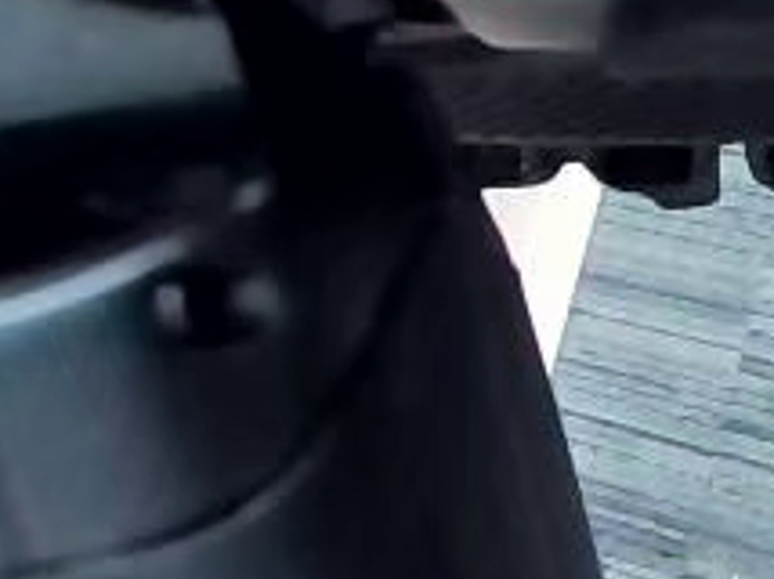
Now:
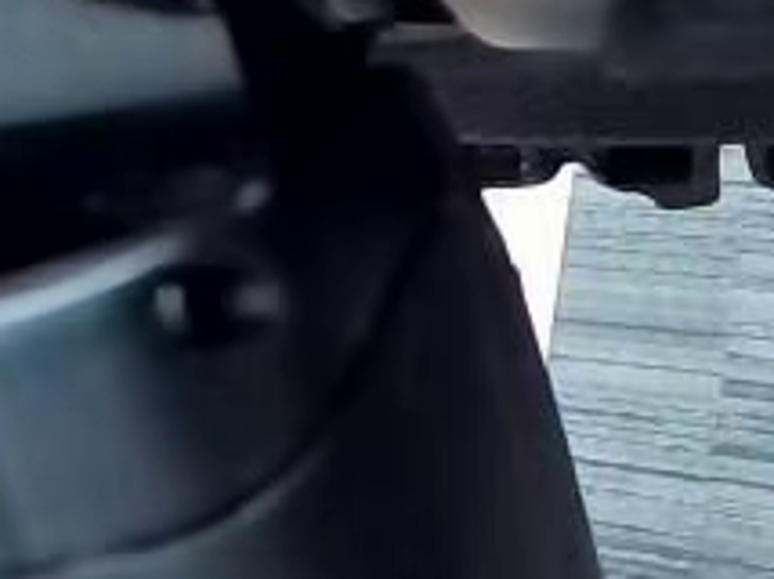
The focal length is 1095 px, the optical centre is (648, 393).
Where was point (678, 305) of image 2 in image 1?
[707, 276]
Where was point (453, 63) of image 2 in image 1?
on the gripper
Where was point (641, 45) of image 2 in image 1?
on the gripper
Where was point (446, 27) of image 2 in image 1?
on the gripper
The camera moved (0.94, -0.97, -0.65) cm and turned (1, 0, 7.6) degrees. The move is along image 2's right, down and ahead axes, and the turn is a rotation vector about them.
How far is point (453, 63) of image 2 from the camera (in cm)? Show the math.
Match in image 1: it moves with the camera, so can't triangulate
Depth by eye ≈ 7.0 cm
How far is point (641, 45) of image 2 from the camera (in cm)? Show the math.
Match in image 1: it moves with the camera, so can't triangulate
Depth by eye ≈ 6.7 cm
